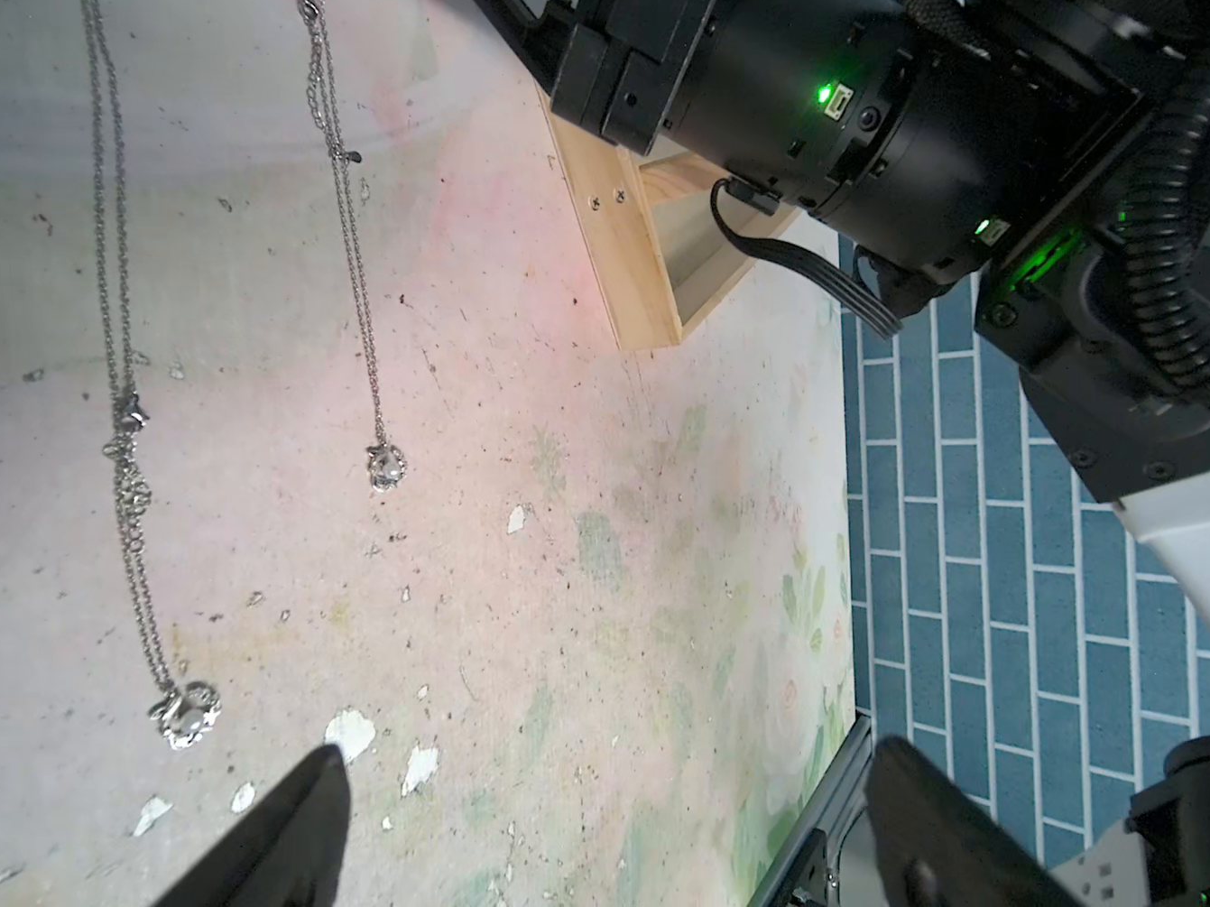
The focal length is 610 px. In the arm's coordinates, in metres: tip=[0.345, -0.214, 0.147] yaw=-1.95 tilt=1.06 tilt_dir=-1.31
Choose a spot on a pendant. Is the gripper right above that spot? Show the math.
Pendant: pixel (187, 713)
Where the gripper would land: (220, 622)
Gap right in the image ≈ -0.007 m
Gap up in the image ≈ -0.021 m
Image right, in the arm's axes = (cos(yaw), sin(yaw)) = (cos(-1.95), sin(-1.95)) = (-0.370, -0.929)
Image up, in the arm's axes = (-sin(yaw), cos(yaw)) = (0.929, -0.370)
Move = gap right · image right + gap up · image up = -0.007 · (-0.370, -0.929) + (-0.021) · (0.929, -0.370) = (-0.017, 0.014) m
Goal = tip + move = (0.345, -0.214) + (-0.017, 0.014) = (0.328, -0.200) m
Length of the move = √((-0.017)² + 0.014²) = 0.022 m
Lined up (within 0.02 m)? 0.022 ≥ 0.02, so no
